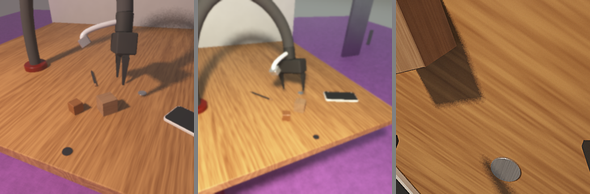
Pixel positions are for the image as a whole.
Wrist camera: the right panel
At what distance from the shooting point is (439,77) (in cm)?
18.0

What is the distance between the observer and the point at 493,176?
0.211m

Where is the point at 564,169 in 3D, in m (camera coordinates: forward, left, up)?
(0.185, -0.054, -0.055)

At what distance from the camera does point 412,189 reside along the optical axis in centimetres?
24.8

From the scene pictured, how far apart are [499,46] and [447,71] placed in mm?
44

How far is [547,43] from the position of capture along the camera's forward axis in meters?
0.145

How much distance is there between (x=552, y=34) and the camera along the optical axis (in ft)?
0.467

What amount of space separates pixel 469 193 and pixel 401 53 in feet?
0.513

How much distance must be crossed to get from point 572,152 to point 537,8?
103 millimetres

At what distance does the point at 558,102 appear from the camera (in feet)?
0.528

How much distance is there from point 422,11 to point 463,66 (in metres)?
0.048

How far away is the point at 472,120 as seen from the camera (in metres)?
0.189

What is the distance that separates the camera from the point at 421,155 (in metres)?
0.226

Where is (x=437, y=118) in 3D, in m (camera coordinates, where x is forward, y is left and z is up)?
(0.199, 0.046, -0.018)

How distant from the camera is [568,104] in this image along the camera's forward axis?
159 millimetres

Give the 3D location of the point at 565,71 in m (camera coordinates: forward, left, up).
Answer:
(0.150, -0.044, 0.016)
